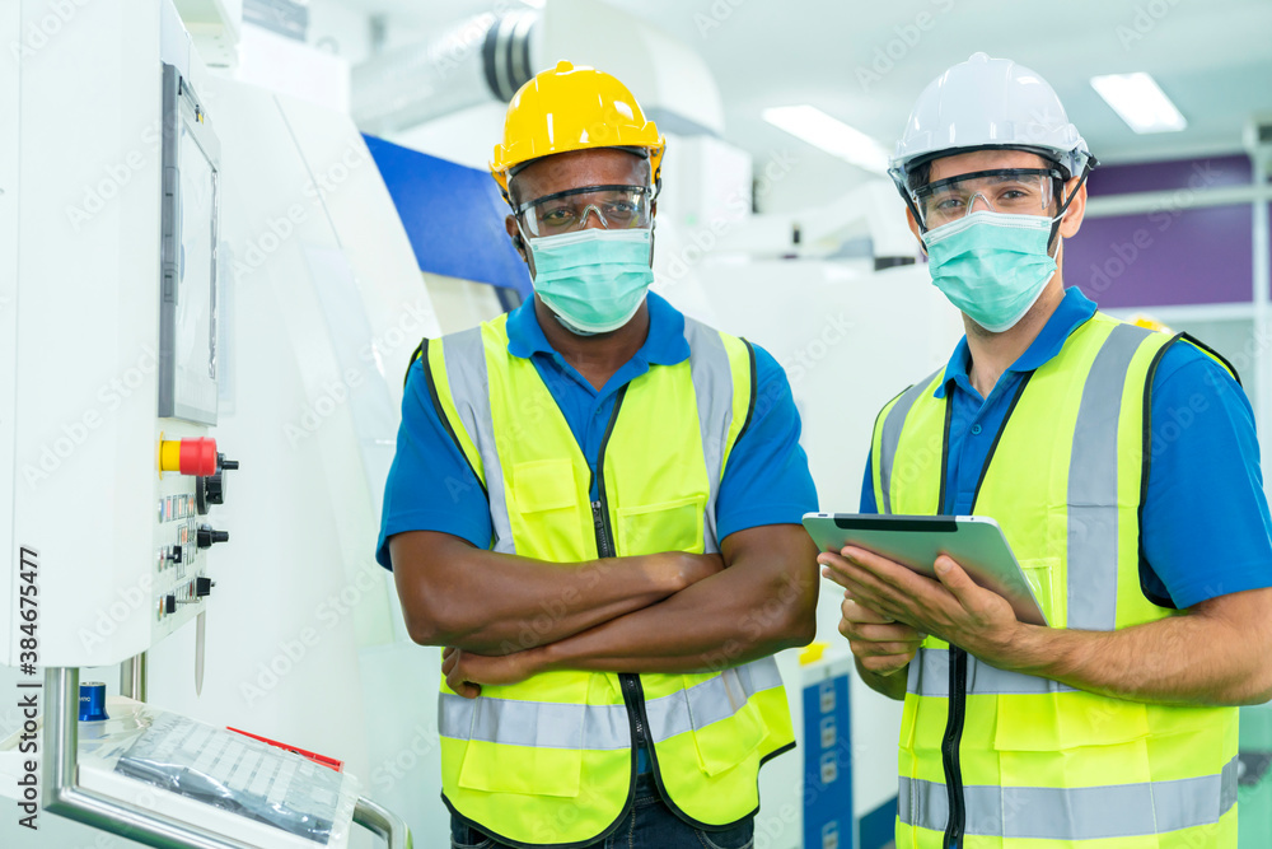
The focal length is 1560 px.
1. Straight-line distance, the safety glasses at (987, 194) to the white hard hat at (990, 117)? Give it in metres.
0.09
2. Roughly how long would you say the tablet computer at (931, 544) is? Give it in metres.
0.24
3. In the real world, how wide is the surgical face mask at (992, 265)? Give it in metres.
0.15
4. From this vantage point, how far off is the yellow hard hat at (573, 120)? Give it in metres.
1.99
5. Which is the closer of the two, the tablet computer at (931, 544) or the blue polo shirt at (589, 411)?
tablet computer
